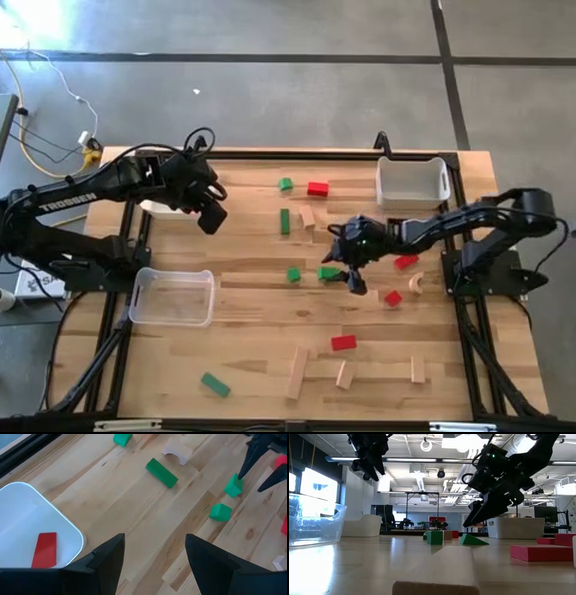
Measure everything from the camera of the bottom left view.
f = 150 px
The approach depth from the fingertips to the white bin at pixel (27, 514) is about 15.8 cm.
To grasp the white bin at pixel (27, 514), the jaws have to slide left.
